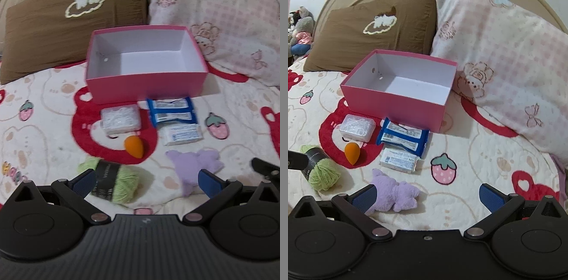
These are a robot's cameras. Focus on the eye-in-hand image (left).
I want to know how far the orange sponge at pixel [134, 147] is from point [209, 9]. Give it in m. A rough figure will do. roughly 0.46 m
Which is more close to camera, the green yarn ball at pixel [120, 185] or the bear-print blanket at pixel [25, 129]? The green yarn ball is closest.
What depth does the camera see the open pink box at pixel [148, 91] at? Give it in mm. It's roughly 381 mm from the lens.
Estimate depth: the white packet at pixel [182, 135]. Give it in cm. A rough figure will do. That's 37 cm.
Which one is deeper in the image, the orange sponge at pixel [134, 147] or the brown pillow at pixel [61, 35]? the brown pillow
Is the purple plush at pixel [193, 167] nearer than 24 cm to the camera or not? nope
